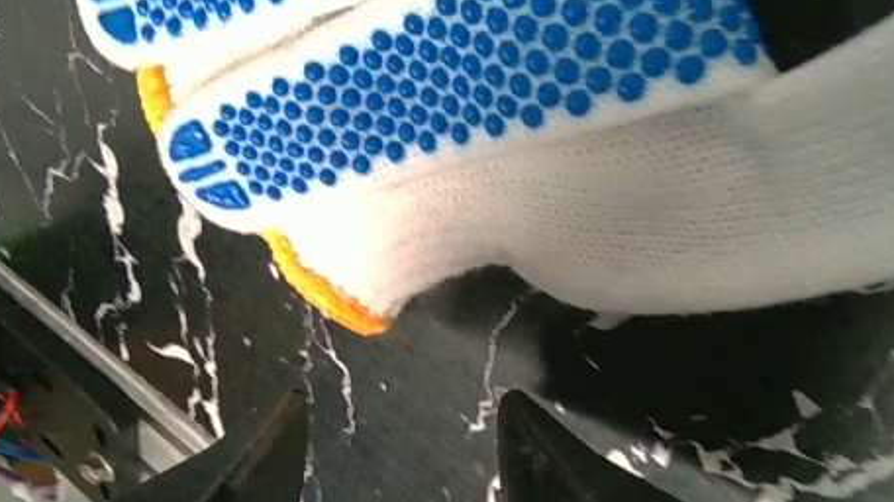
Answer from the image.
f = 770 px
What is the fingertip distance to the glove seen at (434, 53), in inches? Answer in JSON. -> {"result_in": 2.7}
